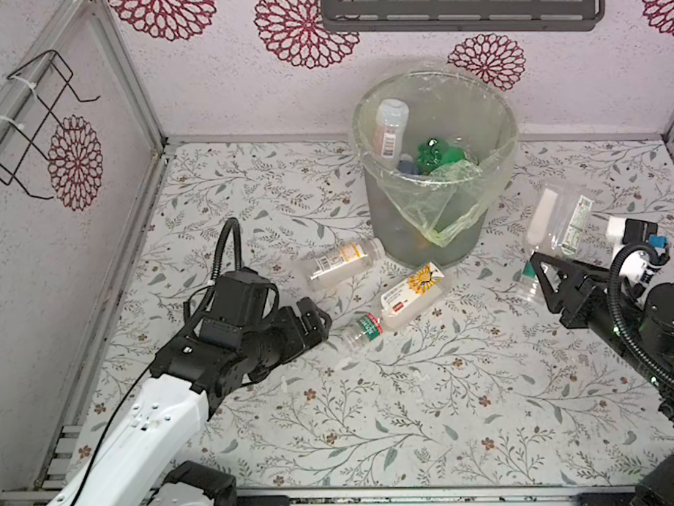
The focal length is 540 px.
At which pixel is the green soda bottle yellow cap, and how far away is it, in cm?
(432, 153), 88.9 cm
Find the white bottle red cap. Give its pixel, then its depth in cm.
(391, 122), 91.7 cm
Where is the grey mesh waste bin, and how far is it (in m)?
(435, 146), 0.897 m
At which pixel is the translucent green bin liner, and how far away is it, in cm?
(437, 140), 90.0 cm
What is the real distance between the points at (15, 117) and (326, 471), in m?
0.674
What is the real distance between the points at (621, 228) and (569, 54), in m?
0.604
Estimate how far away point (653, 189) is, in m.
1.150
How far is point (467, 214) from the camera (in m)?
0.873
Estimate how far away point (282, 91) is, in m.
1.185
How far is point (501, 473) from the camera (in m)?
0.798
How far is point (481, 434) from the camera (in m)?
0.832
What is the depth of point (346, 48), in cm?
110.6
